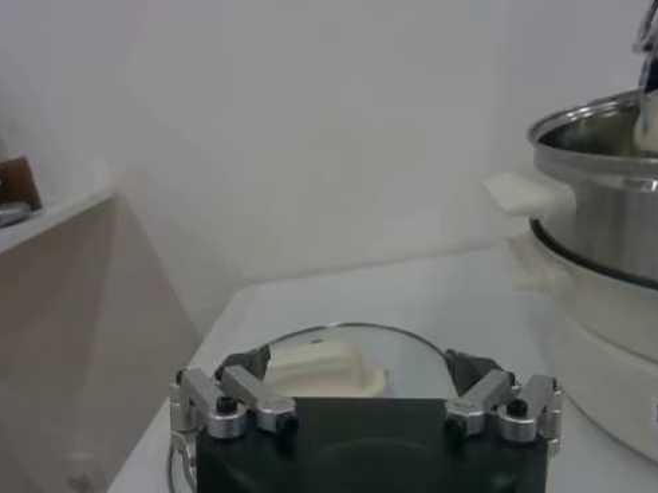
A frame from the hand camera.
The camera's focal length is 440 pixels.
Which is the more faraway one, the spot at pixel [337, 240] or the spot at pixel [515, 134]?
=> It would be the spot at pixel [337, 240].
Give me the range from the camera to the spot at pixel [256, 46].
=> 0.60 m, roughly.
Length of the straight line joining the spot at pixel [515, 134] and the spot at pixel [44, 375]?
=> About 0.97 m, straight-line.
How much larger is the depth of the spot at pixel [213, 227] than that of the spot at pixel [614, 52]?
=> My estimate is 0.17 m.
